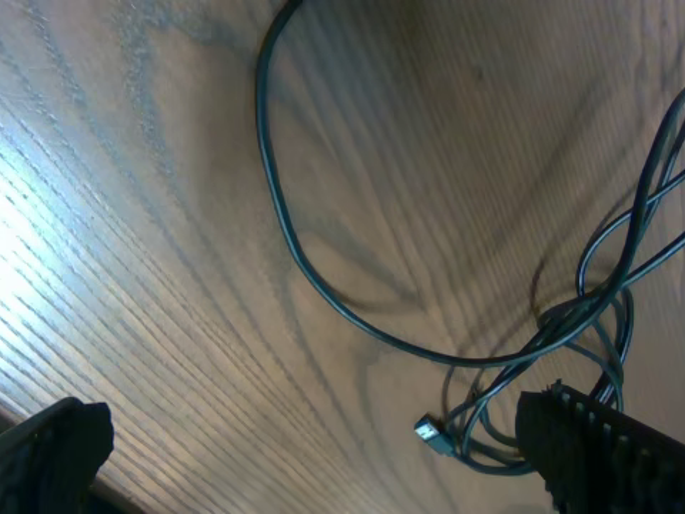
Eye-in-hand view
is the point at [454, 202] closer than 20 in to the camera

yes

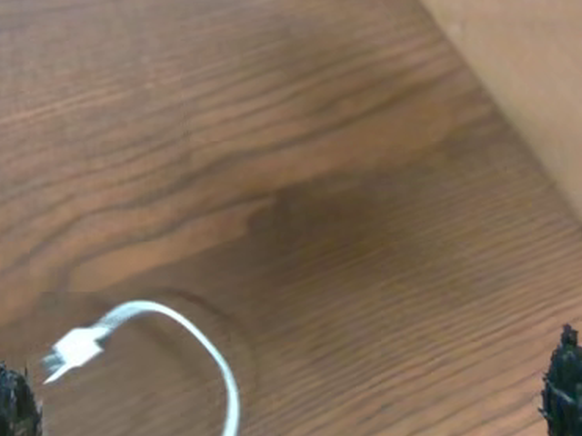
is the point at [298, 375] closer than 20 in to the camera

yes

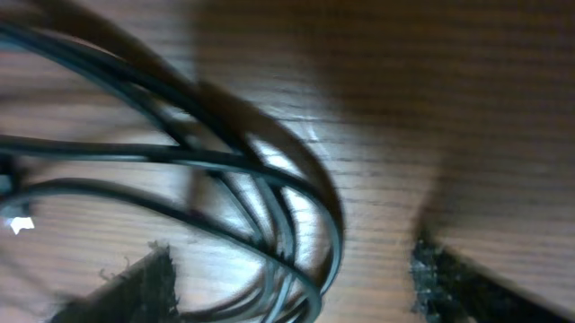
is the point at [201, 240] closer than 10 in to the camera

yes

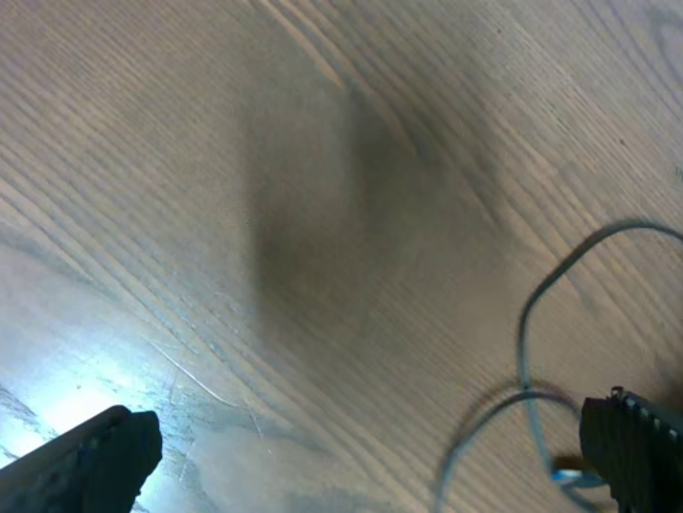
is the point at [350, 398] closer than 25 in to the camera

yes

